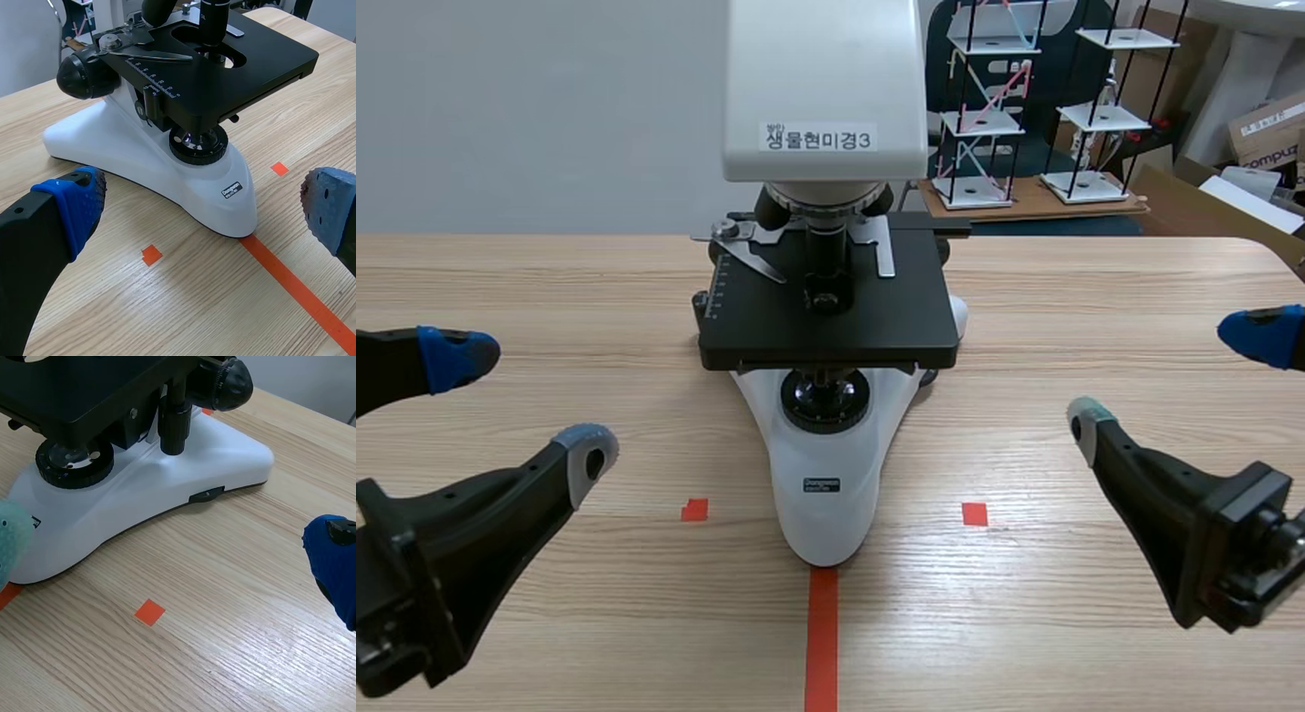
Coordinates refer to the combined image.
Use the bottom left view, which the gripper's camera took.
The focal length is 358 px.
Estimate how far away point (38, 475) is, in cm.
30.7
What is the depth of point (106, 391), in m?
0.194
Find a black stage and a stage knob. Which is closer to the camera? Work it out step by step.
Black stage: at (52, 374), depth ~ 19.9 cm
Stage knob: at (175, 417), depth ~ 28.1 cm
Compare the depths: 19.9 < 28.1
Closer to the camera: black stage
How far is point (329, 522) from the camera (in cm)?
10.2
